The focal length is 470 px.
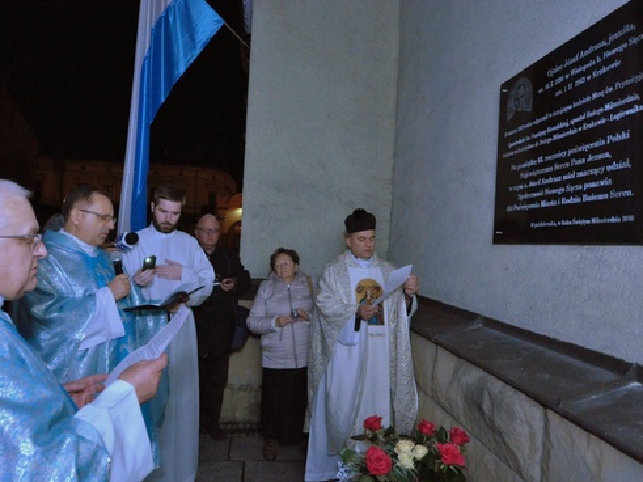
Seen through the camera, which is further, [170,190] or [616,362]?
[170,190]

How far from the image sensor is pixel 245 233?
4412 millimetres

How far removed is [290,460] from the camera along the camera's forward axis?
12.0ft

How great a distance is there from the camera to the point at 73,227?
2464 millimetres

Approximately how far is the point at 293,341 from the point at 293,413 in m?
0.61

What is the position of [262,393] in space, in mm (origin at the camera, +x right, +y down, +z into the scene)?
(-495, 1273, 3857)

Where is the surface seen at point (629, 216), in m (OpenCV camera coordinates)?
(1.08, -0.09, 1.72)

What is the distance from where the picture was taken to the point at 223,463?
355 centimetres

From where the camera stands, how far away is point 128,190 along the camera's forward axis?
145 inches

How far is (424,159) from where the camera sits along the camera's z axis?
381 cm

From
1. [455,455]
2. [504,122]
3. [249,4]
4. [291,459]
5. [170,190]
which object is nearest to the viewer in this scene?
[455,455]

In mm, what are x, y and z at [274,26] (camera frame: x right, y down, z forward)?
(-456, -2052, 4440)

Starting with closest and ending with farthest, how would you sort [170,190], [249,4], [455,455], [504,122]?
[455,455]
[504,122]
[170,190]
[249,4]

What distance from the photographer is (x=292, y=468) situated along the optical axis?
3544 millimetres

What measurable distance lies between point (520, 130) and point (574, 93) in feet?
1.32

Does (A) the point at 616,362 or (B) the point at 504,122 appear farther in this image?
(B) the point at 504,122

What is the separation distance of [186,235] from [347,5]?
2.79m

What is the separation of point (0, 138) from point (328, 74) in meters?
17.9

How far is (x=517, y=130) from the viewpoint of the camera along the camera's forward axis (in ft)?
8.14

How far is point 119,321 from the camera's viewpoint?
2.37 metres

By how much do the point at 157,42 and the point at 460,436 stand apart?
372 centimetres

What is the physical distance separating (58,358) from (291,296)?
1.88 meters

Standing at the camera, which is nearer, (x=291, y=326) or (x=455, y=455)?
(x=455, y=455)
